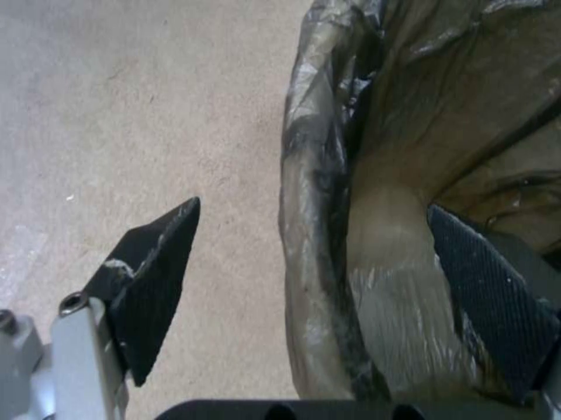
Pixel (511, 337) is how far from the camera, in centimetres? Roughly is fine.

Approximately 8 cm.

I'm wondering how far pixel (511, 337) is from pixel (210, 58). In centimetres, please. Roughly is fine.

My estimate is 46 cm.

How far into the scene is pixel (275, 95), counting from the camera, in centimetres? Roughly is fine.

43 cm from the camera.

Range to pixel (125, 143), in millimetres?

Roughly 397 mm from the viewpoint.

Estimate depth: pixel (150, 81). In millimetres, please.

About 435 mm.

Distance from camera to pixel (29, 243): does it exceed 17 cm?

yes

